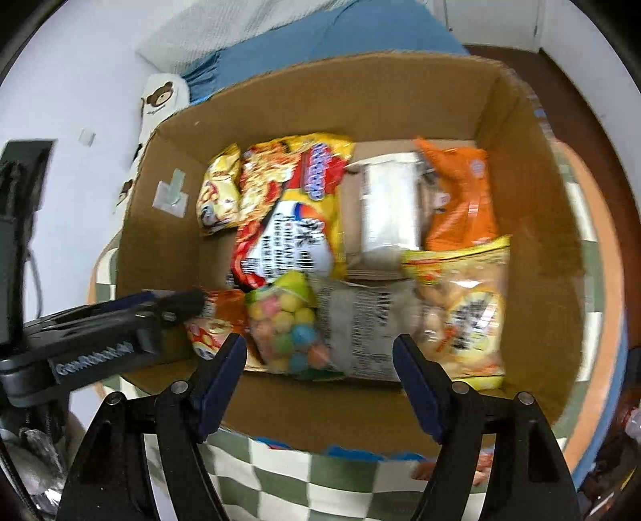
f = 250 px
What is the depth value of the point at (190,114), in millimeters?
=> 180 millimeters
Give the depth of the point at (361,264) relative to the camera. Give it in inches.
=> 8.2 inches
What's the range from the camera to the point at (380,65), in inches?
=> 5.3 inches
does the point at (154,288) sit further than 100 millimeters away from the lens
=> yep
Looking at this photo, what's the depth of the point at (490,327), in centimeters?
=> 16.1 centimeters
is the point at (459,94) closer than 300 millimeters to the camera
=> yep
